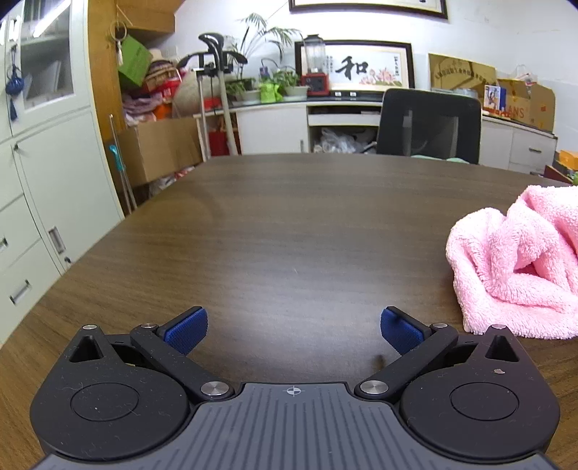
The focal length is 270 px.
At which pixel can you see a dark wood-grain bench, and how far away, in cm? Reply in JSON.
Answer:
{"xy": [289, 224], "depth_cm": 29.2}

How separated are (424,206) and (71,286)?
42.9 cm

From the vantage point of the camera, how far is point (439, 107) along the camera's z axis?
871 mm

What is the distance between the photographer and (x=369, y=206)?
317 mm

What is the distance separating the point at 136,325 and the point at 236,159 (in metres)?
0.45

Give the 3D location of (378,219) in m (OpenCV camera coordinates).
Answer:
(0.092, -0.029, 0.288)

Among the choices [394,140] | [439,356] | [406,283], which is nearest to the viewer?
[439,356]

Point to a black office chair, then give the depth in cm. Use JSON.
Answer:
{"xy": [430, 124], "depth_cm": 93.0}

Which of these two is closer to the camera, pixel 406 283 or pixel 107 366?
pixel 107 366

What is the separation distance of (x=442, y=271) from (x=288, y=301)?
0.13 meters

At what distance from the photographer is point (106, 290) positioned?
0.21 metres

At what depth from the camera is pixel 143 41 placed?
145.4 cm

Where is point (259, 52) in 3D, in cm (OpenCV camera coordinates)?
(-25.1, -138.0, 156.0)

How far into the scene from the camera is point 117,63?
3.771ft

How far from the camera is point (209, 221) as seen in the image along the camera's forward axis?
312 mm

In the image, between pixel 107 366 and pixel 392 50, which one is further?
pixel 392 50

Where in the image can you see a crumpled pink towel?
(520, 267)

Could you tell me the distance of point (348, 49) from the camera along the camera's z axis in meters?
1.53

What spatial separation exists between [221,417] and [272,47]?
82.68 inches

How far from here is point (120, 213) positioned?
3.371 feet
